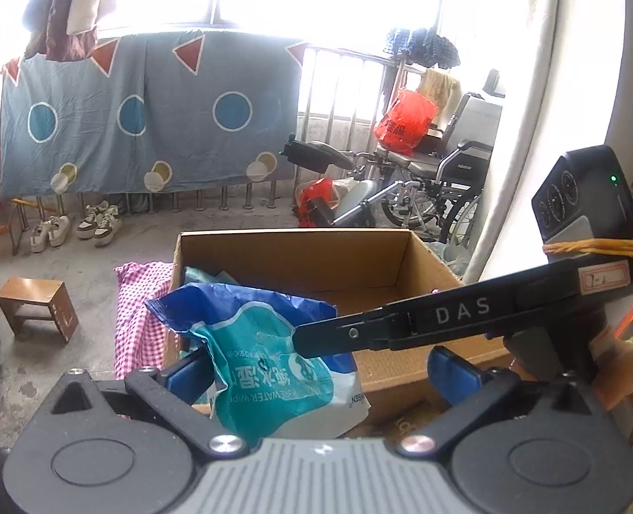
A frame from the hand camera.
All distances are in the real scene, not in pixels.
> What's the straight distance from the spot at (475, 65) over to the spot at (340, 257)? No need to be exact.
1.9 metres
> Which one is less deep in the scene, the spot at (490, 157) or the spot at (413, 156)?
the spot at (490, 157)
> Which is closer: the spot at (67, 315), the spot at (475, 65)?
the spot at (67, 315)
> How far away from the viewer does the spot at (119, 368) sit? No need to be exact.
0.3 metres
